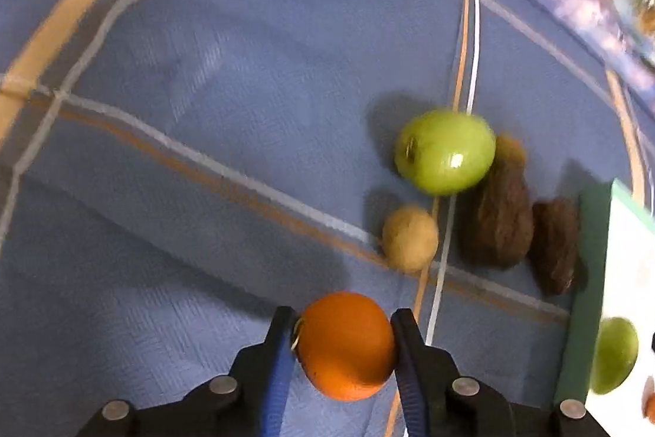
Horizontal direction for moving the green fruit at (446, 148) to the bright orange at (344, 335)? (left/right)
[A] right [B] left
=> B
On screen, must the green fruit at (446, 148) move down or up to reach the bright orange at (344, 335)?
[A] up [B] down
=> B
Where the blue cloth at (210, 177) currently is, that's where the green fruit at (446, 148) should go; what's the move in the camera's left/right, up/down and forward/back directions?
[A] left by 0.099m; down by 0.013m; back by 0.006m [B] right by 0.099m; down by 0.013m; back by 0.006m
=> A
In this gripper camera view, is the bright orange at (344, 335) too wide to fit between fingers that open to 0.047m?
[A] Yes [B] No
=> B
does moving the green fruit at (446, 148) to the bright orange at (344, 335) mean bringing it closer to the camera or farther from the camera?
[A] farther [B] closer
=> B
